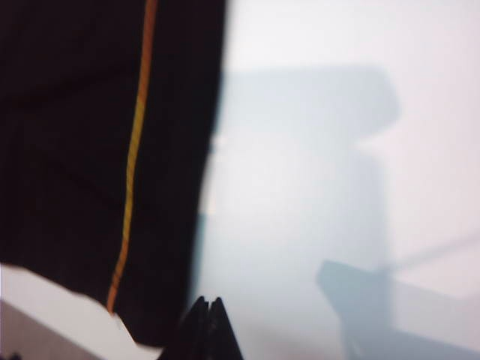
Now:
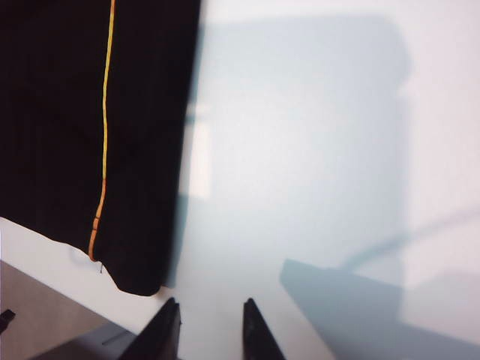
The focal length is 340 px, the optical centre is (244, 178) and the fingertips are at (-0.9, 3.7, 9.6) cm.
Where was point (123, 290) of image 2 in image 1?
[139, 343]
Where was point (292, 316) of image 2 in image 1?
out of view
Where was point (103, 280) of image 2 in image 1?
[120, 334]
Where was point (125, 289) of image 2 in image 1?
[142, 342]
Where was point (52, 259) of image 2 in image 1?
[71, 311]
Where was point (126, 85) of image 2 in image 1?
[149, 160]
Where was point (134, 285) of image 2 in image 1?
[150, 337]
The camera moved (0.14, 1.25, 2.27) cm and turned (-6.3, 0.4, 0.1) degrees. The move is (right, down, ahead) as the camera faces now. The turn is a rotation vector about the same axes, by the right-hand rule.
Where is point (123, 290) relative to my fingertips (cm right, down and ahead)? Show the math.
Match in image 1: (139, 343)
Lens distortion: small
Corrected for the turn = (139, 343) rotated by (6.3, -0.4, -0.1) degrees = (141, 299)
Parallax in x = 141 − 123 = 18 px
Pixels from centre = 141 − 244 = -103 px
Depth = (focal length × move right − pixels from centre × move ahead) ÷ parallax = (340 × 0.14 − (-103) × 2.27) ÷ 18 = (47.6 − (-233.81)) ÷ 18 = 281.41 ÷ 18 = 15.6 cm
Right of the camera = (x − centre x) × depth ÷ focal length = (123 − 244) × 15.6 ÷ 340 = -5.6 cm
Down from the camera = (y − centre y) × depth ÷ focal length = (290 − 178) × 15.6 ÷ 340 = 5.1 cm
Offset = (right, down, depth) − fingertips = (-5.6, 5.1, 15.6) − (-0.9, 3.7, 9.6) = (-4.7, 1.4, 6.0) cm
Would closing now pinch that exact spot? no
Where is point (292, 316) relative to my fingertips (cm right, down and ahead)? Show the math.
Match in image 1: out of view, so can't triangulate
Depth by eye ≈ 13.3 cm
Right of the camera = (x − centre x) × depth ÷ focal length = (292 − 244) × 13.3 ÷ 340 = 1.9 cm
Down from the camera = (y − centre y) × depth ÷ focal length = (316 − 178) × 13.3 ÷ 340 = 5.4 cm
Offset = (right, down, depth) − fingertips = (1.9, 5.4, 13.3) − (-0.9, 3.7, 9.6) = (2.8, 1.7, 3.7) cm
Would closing now pinch that exact spot? no
